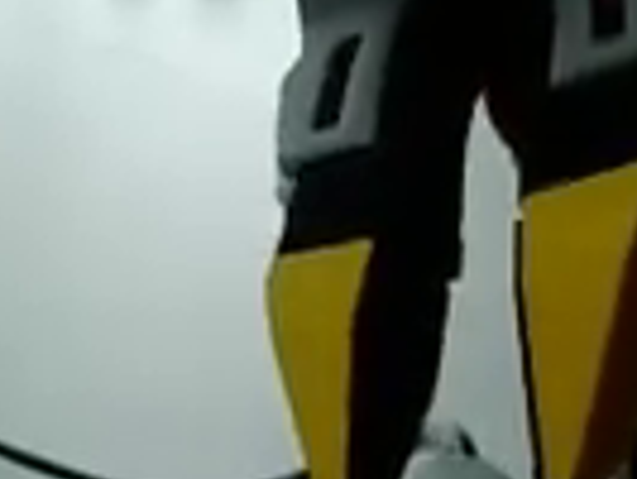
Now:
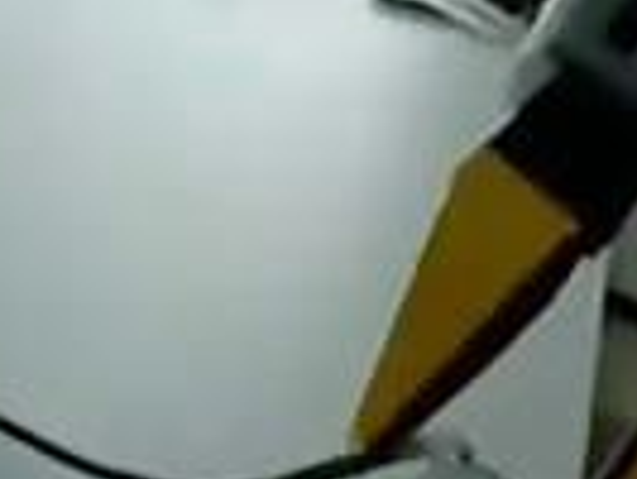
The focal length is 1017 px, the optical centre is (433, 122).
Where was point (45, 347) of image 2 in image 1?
[53, 386]
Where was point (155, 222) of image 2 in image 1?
[158, 252]
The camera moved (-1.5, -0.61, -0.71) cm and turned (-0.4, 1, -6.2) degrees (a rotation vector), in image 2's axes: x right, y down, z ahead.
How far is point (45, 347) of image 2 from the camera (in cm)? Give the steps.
Match in image 1: (53, 386)
Lens distortion: too large to triangulate
Depth ≈ 44.0 cm
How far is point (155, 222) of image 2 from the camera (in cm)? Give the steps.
Match in image 1: (158, 252)
Lens distortion: too large to triangulate
Depth ≈ 59.6 cm
